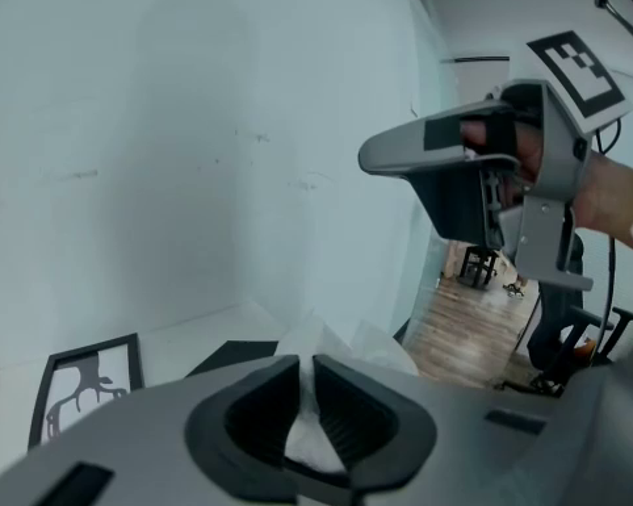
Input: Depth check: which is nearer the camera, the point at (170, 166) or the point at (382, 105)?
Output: point at (170, 166)
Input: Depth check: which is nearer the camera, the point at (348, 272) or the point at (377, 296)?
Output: point at (348, 272)
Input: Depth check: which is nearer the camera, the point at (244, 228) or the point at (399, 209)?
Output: point at (244, 228)
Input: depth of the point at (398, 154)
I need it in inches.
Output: 5.6
